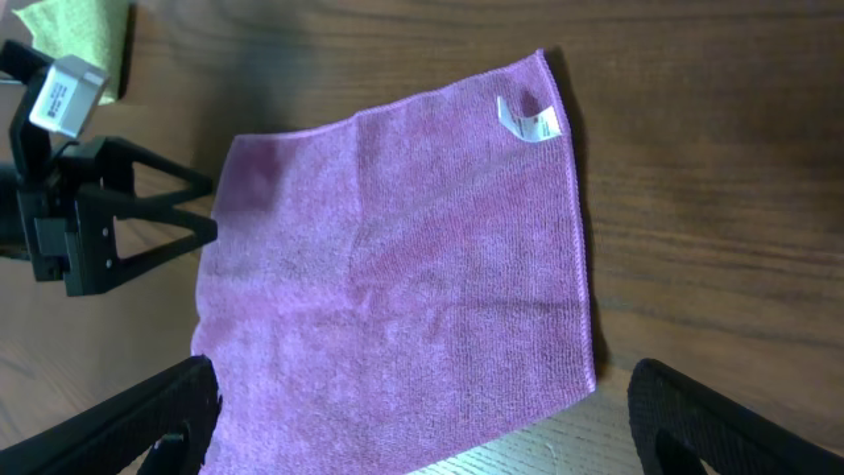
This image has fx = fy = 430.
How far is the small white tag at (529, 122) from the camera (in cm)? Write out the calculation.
Actual span ≈ 3.4 cm
Endpoints: (499, 116), (560, 128)
Apparent span = √((560 − 499)² + (128 − 116)²) = 62 px
Depth = focal length × actual span / apparent span = 430 × 3.4 / 62 = 23.6 cm
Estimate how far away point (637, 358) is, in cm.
19.9
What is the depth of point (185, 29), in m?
0.425
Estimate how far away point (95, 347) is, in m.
0.428
